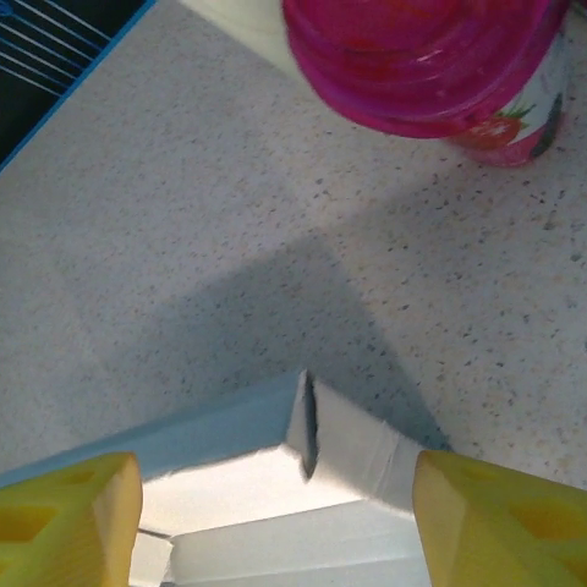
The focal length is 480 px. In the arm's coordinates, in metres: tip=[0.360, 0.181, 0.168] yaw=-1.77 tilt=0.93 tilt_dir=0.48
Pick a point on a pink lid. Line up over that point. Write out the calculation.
Pink lid: at (410, 67)
Going straight down, the gripper lands at: (506, 432)
Gap right in the image ≈ 0.015 m (measured parallel to the ground, though from here the point appears left of the landing spot)
Gap up in the image ≈ 0.109 m
Image right, in the arm's axes = (cos(yaw), sin(yaw)) = (cos(-1.77), sin(-1.77)) = (-0.198, -0.980)
Image up, in the arm's axes = (-sin(yaw), cos(yaw)) = (0.980, -0.198)
Move = gap right * image right + gap up * image up = 0.015 * (-0.198, -0.980) + 0.109 * (0.980, -0.198) = (0.104, -0.036) m
Target = tip + move = (0.360, 0.181) + (0.104, -0.036) = (0.464, 0.145) m
Length of the move = sqrt(0.104^2 + (-0.036)^2) = 0.110 m
Already lined up (within 0.02 m)? 0.110 >= 0.02, so no
